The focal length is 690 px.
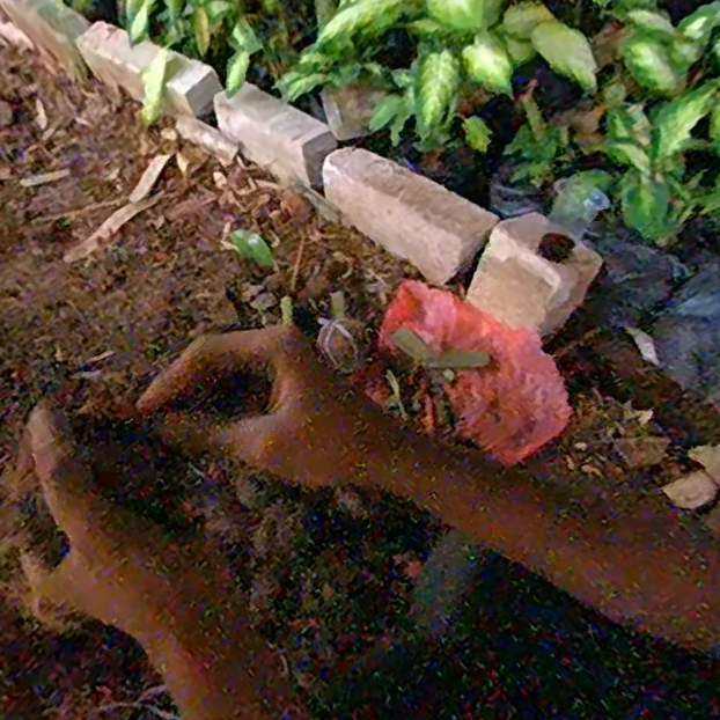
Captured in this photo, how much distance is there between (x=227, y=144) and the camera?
1.320 metres

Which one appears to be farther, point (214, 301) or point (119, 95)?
point (119, 95)

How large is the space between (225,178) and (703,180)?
2.662ft

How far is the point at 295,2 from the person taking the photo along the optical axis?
1229 millimetres

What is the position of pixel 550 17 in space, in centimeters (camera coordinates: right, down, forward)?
(26.4, -47.4, 95.5)

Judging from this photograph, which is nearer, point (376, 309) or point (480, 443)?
point (480, 443)

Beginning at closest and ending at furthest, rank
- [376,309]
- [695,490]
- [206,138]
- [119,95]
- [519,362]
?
[695,490] → [519,362] → [376,309] → [206,138] → [119,95]

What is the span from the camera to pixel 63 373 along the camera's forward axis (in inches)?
42.75

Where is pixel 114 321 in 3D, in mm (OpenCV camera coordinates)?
(-416, -66, 1165)

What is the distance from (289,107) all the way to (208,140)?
19.4cm

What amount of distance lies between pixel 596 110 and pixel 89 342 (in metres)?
0.866

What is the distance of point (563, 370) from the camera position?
38.77 inches

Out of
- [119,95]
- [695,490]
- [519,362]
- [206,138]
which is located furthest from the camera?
[119,95]

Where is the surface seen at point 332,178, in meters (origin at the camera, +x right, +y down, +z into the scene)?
(-0.046, -0.309, 1.175)

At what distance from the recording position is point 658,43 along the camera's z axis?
89.8cm

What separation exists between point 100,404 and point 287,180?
52.0 centimetres

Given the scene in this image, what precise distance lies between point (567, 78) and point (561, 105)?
1.54 inches

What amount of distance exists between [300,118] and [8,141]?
2.337 ft

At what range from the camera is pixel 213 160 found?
1320 mm

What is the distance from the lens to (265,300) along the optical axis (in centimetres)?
114.1

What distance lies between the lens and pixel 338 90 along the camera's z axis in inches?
44.69

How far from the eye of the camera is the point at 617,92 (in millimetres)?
1008

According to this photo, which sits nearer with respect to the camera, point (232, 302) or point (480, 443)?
point (480, 443)
